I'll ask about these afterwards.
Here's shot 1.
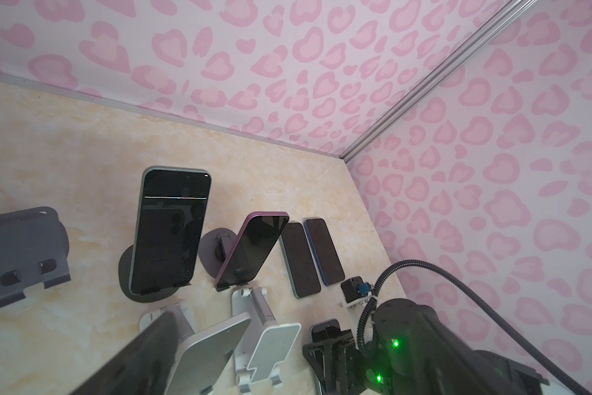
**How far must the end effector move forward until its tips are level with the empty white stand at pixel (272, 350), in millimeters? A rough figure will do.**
146

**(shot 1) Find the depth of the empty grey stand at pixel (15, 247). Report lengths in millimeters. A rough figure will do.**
246

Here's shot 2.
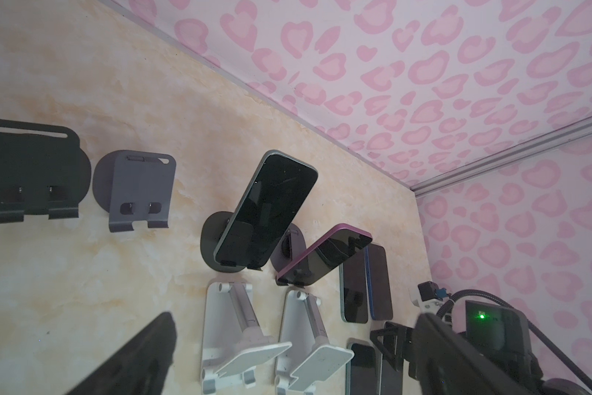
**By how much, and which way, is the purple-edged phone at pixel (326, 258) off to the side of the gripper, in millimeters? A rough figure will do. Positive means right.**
50

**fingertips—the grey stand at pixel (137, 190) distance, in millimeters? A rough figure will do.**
252

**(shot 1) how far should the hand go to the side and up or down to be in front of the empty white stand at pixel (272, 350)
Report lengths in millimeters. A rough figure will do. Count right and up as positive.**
[-27, -252]

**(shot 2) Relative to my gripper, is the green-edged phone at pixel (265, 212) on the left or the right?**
left

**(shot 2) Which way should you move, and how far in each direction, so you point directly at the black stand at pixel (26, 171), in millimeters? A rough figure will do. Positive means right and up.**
[-227, 3]

